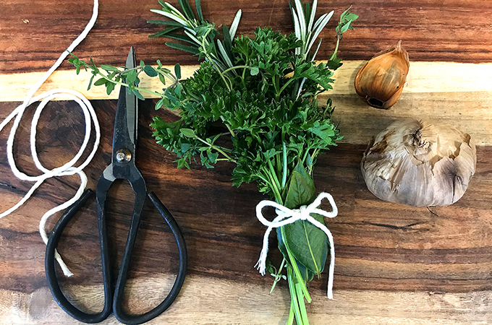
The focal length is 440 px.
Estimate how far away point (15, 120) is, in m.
0.300
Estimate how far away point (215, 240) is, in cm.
29.1
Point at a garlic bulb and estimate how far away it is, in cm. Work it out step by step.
Position in the image: (420, 163)
Edge pixels: (360, 166), (476, 162)
Apparent span = √((476 − 360)² + (166 − 162)²) = 116 px
Real span ≈ 6.7 cm
Distance from the camera = focal length × real span ÷ apparent span = 440 × 6.7 ÷ 116 = 25.4 cm
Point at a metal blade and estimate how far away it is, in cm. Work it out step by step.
Position in the image: (132, 100)
Edge pixels: (131, 47), (134, 143)
Apparent span = √((134 − 131)² + (143 − 47)²) = 96 px
Real span ≈ 6.1 cm
Distance from the camera = focal length × real span ÷ apparent span = 440 × 6.1 ÷ 96 = 28.0 cm
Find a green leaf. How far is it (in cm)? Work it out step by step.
Position in the image: (305, 230)
Edge pixels: (298, 164), (314, 272)
Apparent span = √((314 − 298)² + (272 − 164)²) = 109 px
Real span ≈ 6.3 cm
Distance from the camera = focal length × real span ÷ apparent span = 440 × 6.3 ÷ 109 = 25.4 cm
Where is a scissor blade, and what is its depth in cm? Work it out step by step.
Position in the image: (125, 120)
Edge pixels: (115, 175), (132, 47)
Apparent span = √((132 − 115)² + (175 − 47)²) = 129 px
Real span ≈ 8.1 cm
Distance from the camera = focal length × real span ÷ apparent span = 440 × 8.1 ÷ 129 = 27.6 cm
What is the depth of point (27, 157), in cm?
30.1
